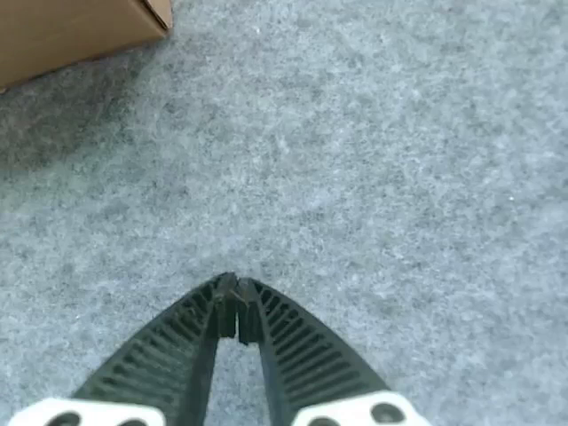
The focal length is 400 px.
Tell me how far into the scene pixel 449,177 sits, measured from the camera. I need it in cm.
12.9 centimetres
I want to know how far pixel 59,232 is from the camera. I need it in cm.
15.7 centimetres
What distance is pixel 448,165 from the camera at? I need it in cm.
12.9 centimetres
